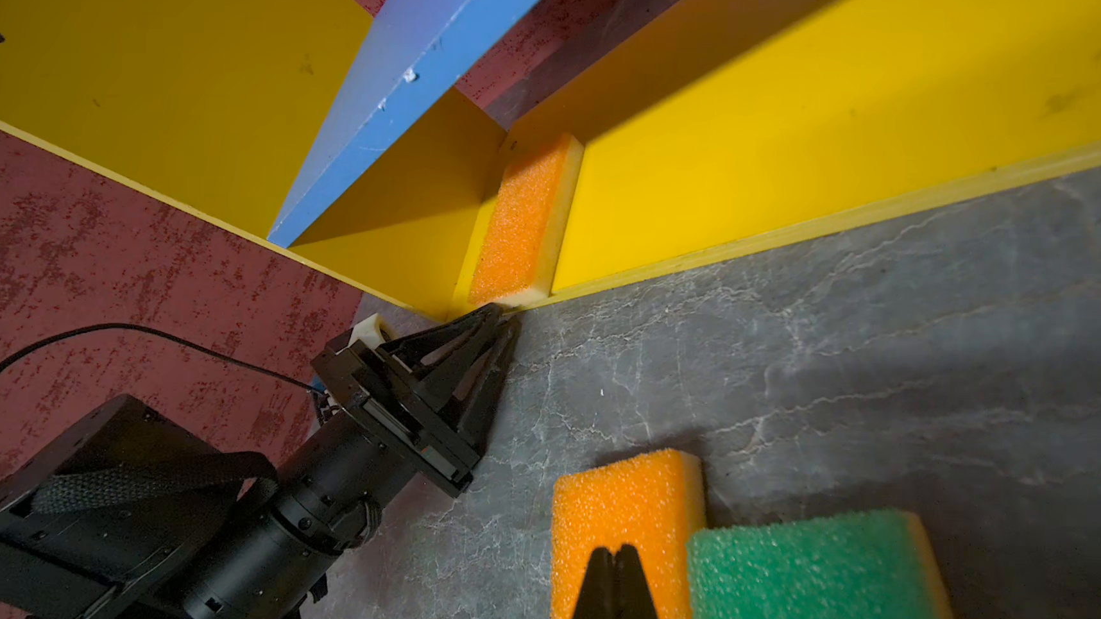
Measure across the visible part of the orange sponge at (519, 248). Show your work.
True size ≈ 10.9 cm
Edges: (506, 304), (544, 150)
Apparent size = √((544 - 506)² + (304 - 150)²) = 159 px
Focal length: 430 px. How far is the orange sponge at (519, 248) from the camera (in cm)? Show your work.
Distance from the camera = focal length × true size / apparent size = 430 × 10.9 / 159 = 29.5 cm
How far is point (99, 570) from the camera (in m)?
0.179
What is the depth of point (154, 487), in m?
0.181
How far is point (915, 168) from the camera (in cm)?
15.4
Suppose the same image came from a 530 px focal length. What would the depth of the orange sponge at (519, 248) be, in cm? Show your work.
Distance from the camera = focal length × true size / apparent size = 530 × 10.9 / 159 = 36.3 cm
